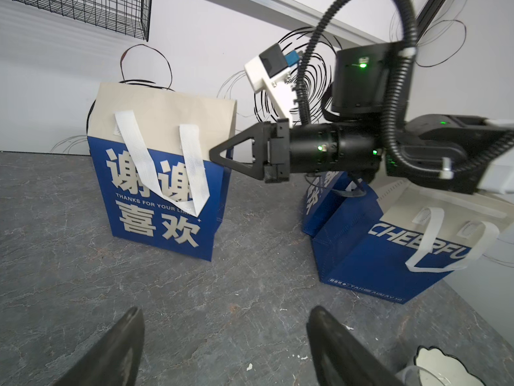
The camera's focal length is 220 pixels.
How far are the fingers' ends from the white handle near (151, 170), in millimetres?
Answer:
255 millimetres from the fingertips.
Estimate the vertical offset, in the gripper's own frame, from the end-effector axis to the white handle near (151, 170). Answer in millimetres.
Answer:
It's 28 millimetres down in the gripper's frame.
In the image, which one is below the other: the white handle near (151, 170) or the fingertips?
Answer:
The fingertips appear below the white handle near (151, 170) in the image.
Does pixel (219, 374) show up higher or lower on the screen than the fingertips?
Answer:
Pixel (219, 374) is lower in the image.
